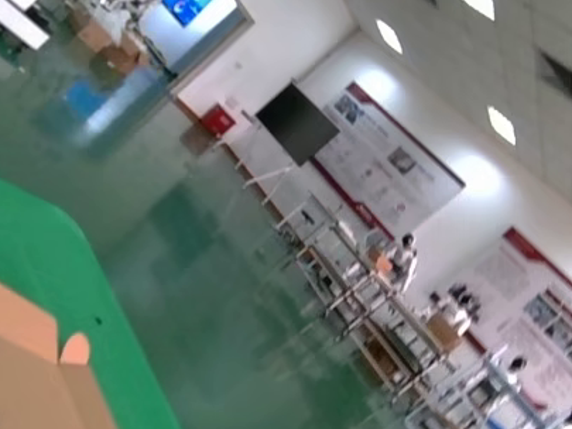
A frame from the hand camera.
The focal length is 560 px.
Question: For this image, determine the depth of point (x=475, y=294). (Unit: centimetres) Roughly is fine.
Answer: 484

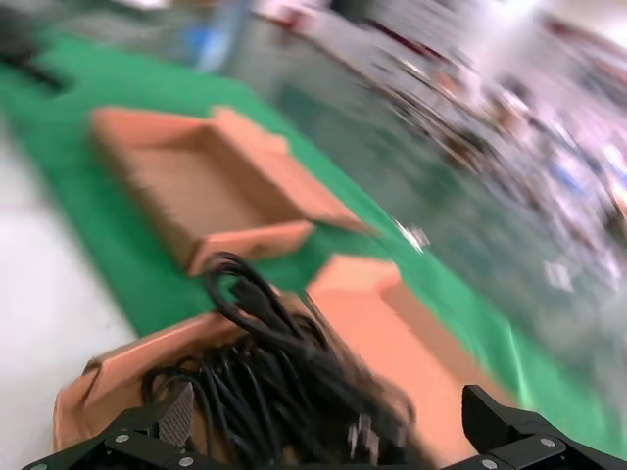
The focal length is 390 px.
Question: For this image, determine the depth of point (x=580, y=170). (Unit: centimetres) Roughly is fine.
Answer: 382

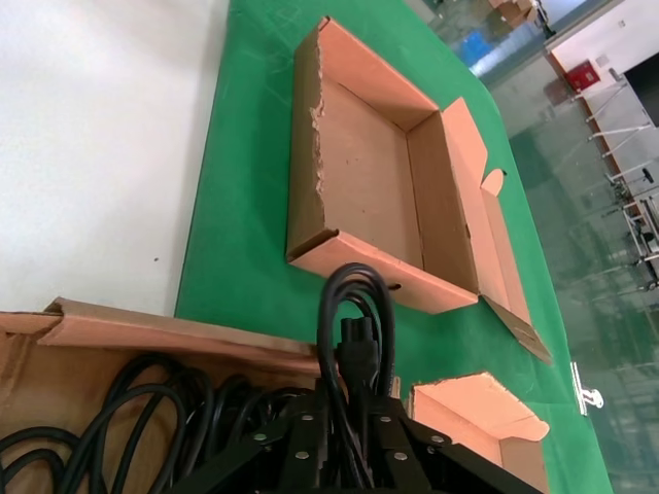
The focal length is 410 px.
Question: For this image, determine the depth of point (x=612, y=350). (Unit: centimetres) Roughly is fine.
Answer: 267

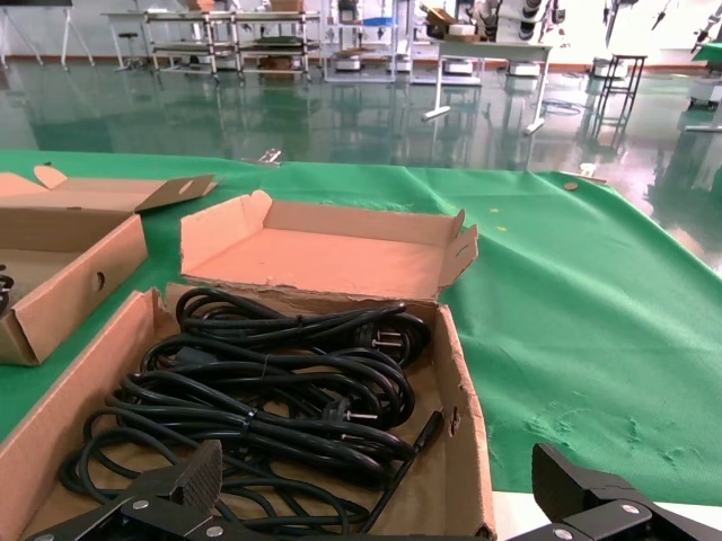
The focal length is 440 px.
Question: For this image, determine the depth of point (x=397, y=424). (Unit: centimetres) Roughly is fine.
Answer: 28

